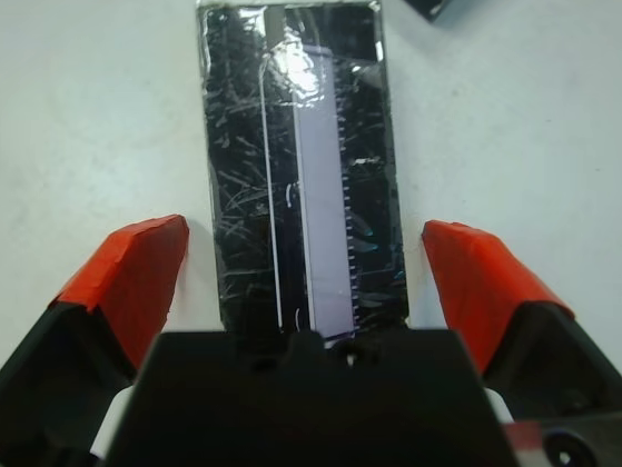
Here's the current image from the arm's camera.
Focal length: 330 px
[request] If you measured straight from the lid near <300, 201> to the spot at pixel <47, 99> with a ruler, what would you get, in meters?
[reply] 0.111
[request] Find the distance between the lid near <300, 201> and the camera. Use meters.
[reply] 0.105
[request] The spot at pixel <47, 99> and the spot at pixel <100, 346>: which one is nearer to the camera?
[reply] spot at pixel <100, 346>
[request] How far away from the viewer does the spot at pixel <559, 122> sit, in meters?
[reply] 0.141
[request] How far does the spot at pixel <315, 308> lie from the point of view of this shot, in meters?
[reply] 0.103
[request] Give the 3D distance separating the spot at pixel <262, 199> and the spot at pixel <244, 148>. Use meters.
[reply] 0.017
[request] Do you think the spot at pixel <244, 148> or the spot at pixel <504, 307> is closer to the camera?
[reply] spot at pixel <504, 307>
